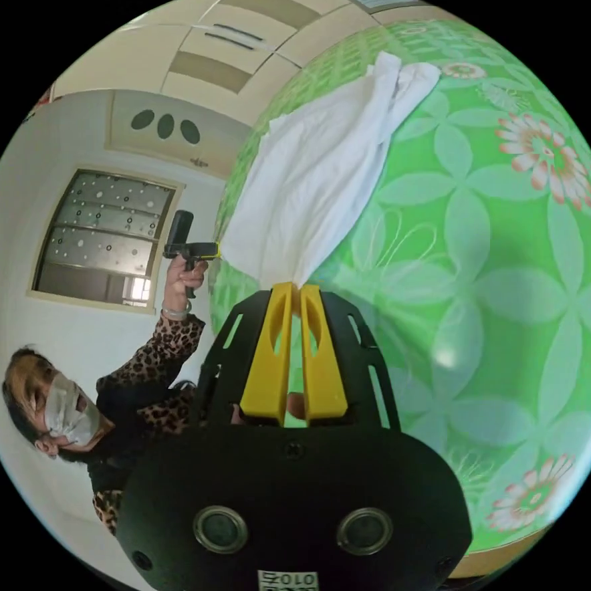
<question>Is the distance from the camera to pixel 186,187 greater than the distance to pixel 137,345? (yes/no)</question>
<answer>yes</answer>
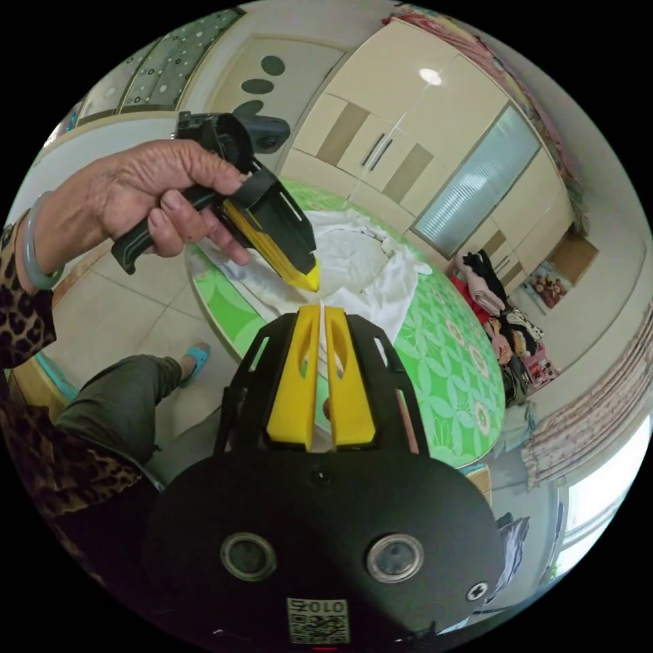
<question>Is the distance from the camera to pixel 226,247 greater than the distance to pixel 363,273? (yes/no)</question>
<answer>no</answer>
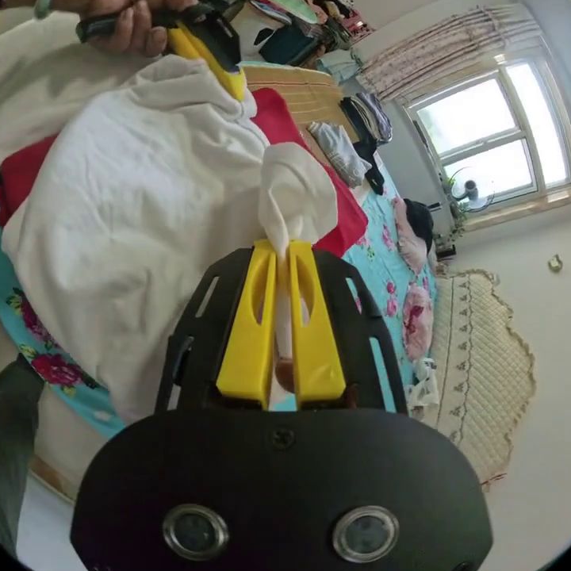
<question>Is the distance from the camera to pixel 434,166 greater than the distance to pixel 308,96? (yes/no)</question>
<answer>yes</answer>
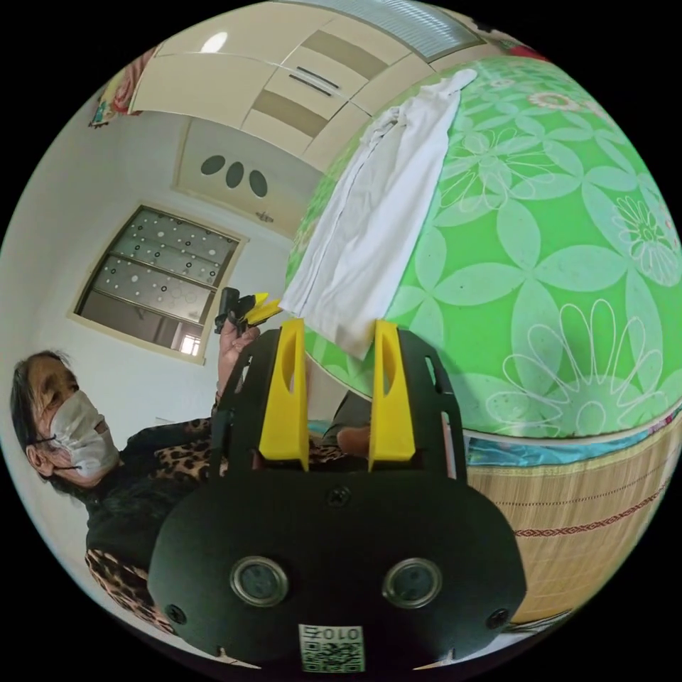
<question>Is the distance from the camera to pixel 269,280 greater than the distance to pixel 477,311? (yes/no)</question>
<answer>yes</answer>
